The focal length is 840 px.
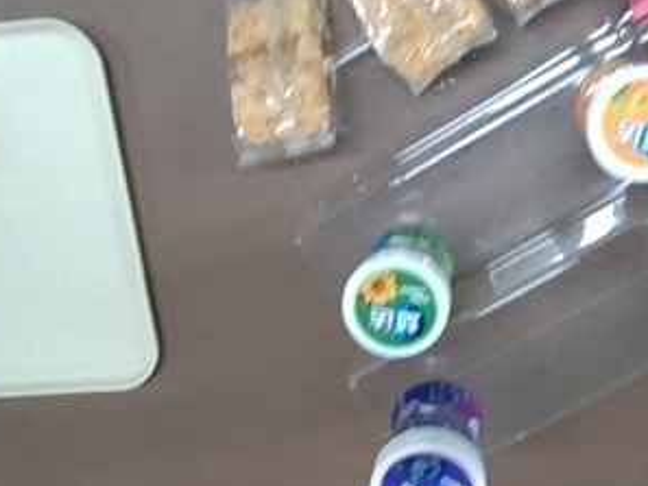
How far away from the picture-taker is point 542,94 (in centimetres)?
55.1

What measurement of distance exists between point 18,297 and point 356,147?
28.2 centimetres

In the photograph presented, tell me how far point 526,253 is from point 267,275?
18.8 cm

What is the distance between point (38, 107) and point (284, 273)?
0.203 metres

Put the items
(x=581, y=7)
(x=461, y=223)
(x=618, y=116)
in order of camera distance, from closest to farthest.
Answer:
(x=618, y=116), (x=581, y=7), (x=461, y=223)

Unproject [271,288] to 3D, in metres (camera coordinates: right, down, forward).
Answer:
(-0.036, 0.034, 0.629)

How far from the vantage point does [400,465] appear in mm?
384

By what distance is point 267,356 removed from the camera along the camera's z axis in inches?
25.25

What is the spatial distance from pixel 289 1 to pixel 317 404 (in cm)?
28.9

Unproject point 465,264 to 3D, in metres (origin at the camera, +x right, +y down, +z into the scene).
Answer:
(0.101, 0.015, 0.591)

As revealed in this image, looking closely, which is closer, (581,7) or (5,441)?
(581,7)

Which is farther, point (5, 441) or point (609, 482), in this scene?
point (5, 441)

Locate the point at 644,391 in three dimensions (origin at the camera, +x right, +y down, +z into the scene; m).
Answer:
(0.236, 0.109, 0.587)

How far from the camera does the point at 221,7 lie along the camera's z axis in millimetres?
590

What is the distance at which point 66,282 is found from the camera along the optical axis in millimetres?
658

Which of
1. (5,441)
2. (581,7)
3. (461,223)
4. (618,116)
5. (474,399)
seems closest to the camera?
(618,116)

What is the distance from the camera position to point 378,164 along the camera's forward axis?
1.930 ft

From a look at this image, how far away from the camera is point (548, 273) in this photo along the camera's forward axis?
575mm

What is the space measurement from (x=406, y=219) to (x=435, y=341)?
0.157 m

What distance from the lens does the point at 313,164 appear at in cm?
59.9

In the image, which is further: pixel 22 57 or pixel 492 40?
pixel 22 57

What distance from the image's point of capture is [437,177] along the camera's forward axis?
580 mm

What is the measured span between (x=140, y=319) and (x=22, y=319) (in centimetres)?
9.1
